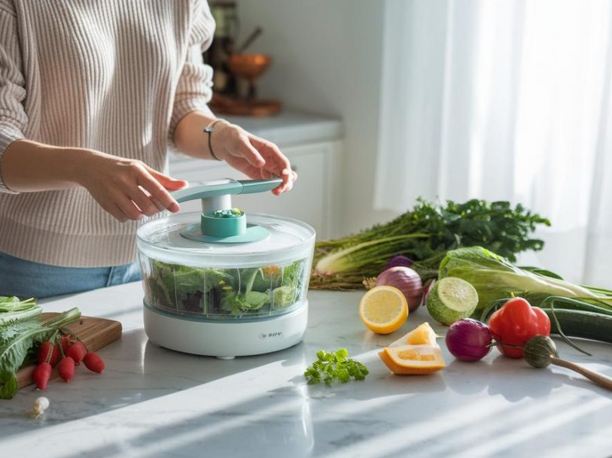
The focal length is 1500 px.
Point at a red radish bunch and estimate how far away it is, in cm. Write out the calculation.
Location: (64, 362)
Edge pixels: (35, 367), (98, 356)
Size in pixels = sqrt((98 - 35)^2 + (367 - 356)^2) = 64 px
Physical size ≈ 9.0 cm
Depth = focal length * physical size / size in pixels = 1500 * 9.0 / 64 = 210.9 cm
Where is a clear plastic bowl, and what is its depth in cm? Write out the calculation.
Location: (226, 270)
Edge pixels: (143, 270), (309, 270)
Size in pixels = 309 - 143 = 166 px
Physical size ≈ 23.7 cm
Depth = focal length * physical size / size in pixels = 1500 * 23.7 / 166 = 214.2 cm
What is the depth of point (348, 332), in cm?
229.0
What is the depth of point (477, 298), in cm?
229.5
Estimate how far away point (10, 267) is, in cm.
252.2
